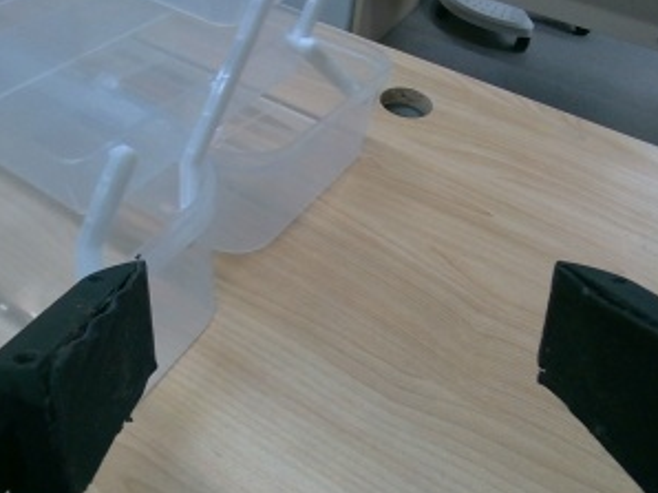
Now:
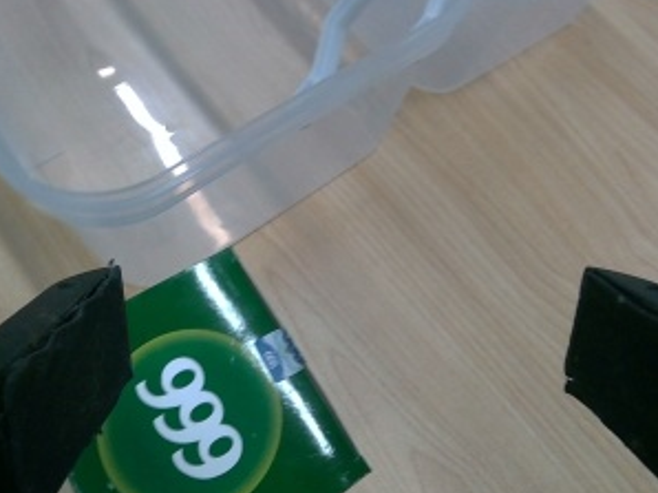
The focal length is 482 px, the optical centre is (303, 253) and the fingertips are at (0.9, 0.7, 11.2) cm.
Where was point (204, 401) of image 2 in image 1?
out of view
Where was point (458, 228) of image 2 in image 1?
[309, 366]
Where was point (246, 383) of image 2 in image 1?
out of view
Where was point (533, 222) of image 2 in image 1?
[377, 335]
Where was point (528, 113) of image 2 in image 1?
[346, 240]
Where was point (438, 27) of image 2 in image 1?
[199, 208]
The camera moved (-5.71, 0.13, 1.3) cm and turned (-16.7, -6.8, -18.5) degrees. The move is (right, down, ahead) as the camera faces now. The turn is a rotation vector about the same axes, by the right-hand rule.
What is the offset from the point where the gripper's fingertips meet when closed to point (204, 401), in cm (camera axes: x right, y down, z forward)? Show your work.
In image 1: out of view, so can't triangulate
Depth ≈ 14.5 cm
Right of the camera = (x - centre x) * depth / focal length = (204 - 303) * 14.5 / 482 = -3.0 cm
Down from the camera = (y - centre y) * depth / focal length = (401 - 253) * 14.5 / 482 = 4.5 cm
From the fingertips = (right, down, depth) - fingertips = (-3.0, 4.5, 14.5) - (0.9, 0.7, 11.2) = (-3.9, 3.8, 3.3) cm
Is that point where the fingertips would close? no
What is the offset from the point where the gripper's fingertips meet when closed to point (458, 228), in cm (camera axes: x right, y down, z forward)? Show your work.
In image 1: (309, 366)
Lens distortion: small
Corrected for the turn = (309, 366) rotated by (16.7, 6.8, 18.5) degrees = (352, 231)
Disparity in x = 352 - 458 = -106 px
Pixels from centre = 352 - 303 = 49 px
Depth = (focal length * move right - pixels from centre * move ahead) / disparity = (482 * (-5.71) - 49 * 1.3) / (-106) = (-2752.22 - 63.7) / (-106) = -2815.92 / (-106) = 26.6 cm
Right of the camera = (x - centre x) * depth / focal length = (458 - 303) * 26.6 / 482 = 8.6 cm
Down from the camera = (y - centre y) * depth / focal length = (228 - 253) * 26.6 / 482 = -1.4 cm
From the fingertips = (right, down, depth) - fingertips = (8.6, -1.4, 26.6) - (0.9, 0.7, 11.2) = (7.7, -2.1, 15.4) cm
Is that point where the fingertips would close? no
